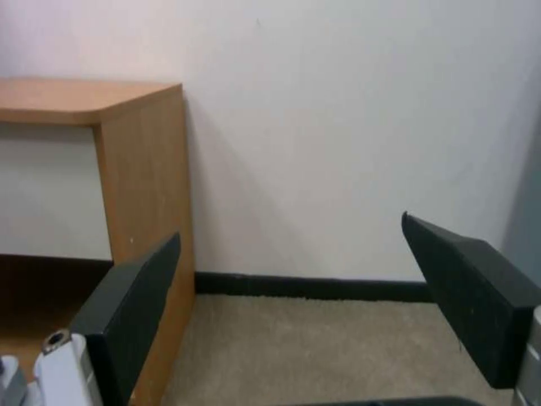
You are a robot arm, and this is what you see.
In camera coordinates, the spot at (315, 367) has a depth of 63 cm.
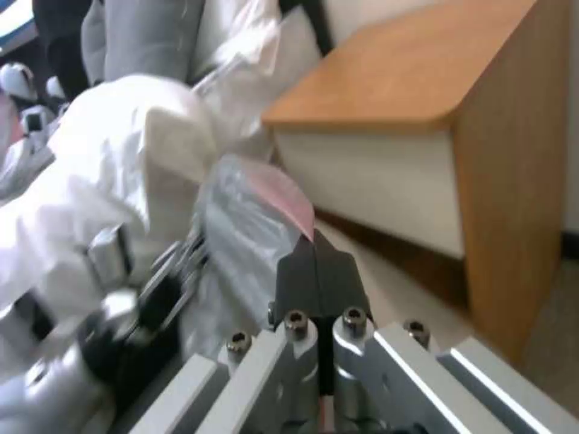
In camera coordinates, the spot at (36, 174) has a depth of 57 cm.
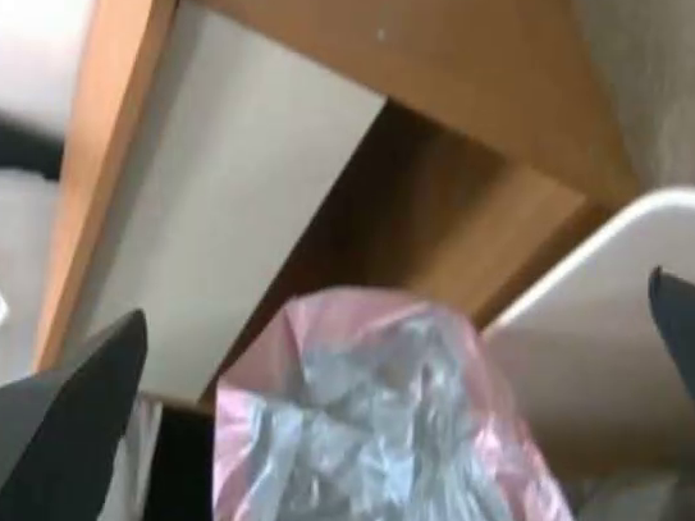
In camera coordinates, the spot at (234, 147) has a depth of 44 cm.
